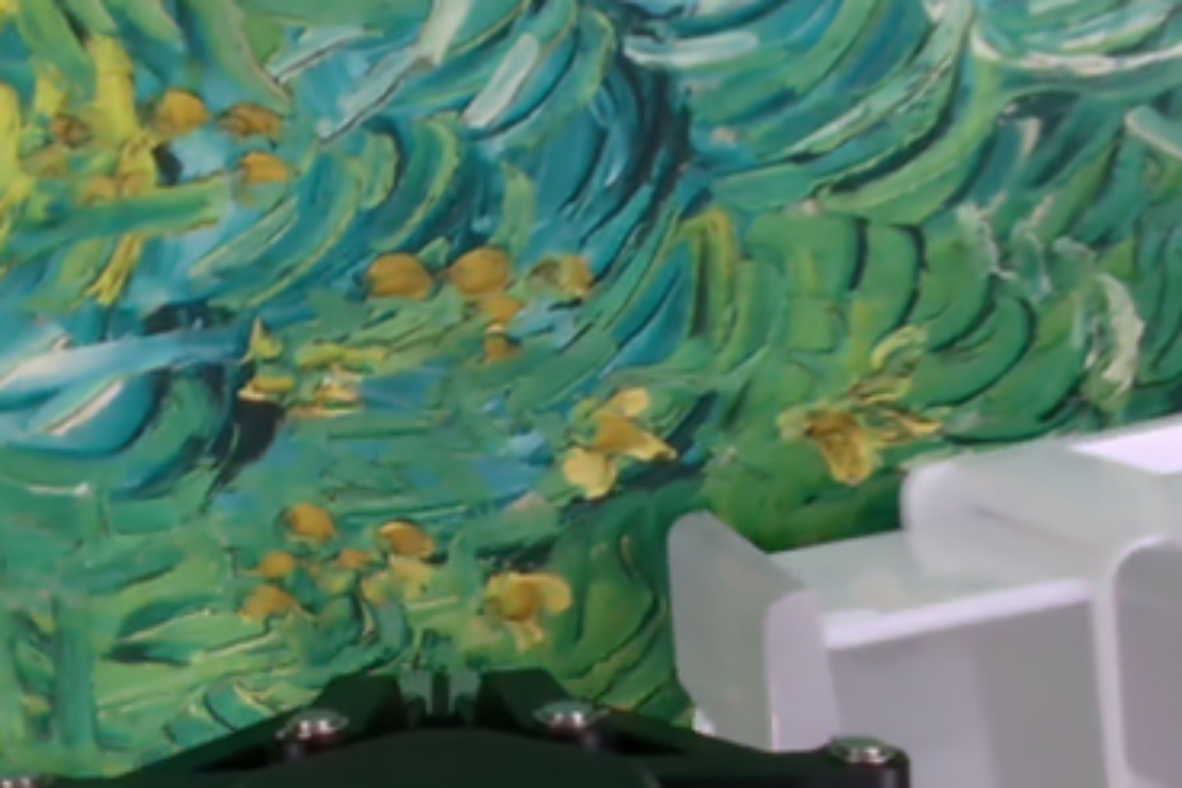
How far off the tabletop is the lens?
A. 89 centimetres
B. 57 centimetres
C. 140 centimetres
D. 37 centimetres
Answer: D.
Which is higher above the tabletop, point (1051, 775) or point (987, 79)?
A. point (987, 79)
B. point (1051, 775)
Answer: B.
